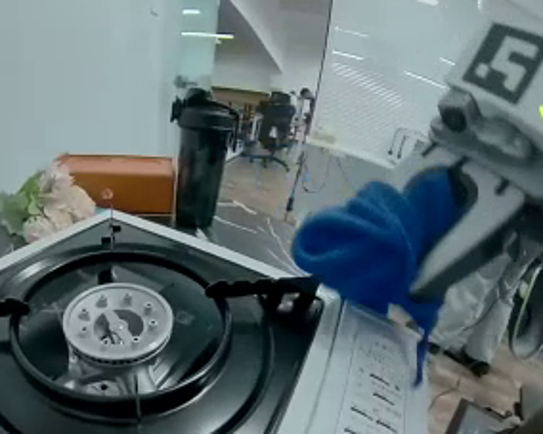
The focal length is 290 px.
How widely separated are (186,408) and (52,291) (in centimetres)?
12.2

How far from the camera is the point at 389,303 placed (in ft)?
0.684

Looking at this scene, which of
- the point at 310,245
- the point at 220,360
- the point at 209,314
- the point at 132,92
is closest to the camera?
the point at 220,360

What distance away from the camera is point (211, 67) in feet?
8.312

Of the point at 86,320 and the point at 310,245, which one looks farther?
the point at 310,245

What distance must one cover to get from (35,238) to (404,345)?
432 mm

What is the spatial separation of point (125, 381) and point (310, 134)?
269.9 centimetres

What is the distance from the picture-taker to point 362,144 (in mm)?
2648

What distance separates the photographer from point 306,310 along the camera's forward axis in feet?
0.677

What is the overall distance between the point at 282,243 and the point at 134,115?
1367 millimetres

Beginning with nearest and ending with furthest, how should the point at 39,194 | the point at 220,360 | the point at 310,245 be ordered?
the point at 220,360, the point at 310,245, the point at 39,194

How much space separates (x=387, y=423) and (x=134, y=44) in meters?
1.789

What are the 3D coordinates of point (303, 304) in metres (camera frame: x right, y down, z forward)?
(0.025, 0.061, 0.211)

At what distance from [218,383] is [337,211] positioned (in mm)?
130

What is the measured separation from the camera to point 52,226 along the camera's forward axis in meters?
0.332

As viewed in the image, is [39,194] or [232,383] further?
[39,194]

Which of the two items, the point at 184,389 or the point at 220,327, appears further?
the point at 220,327

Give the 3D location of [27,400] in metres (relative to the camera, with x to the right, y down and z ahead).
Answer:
(-0.103, 0.078, 0.077)

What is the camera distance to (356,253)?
0.195 metres

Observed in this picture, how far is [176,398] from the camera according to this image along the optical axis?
4.23 inches

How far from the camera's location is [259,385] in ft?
0.440

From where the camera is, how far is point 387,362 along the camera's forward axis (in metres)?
0.183

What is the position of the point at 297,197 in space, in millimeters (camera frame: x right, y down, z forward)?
(218, -162, 2667)
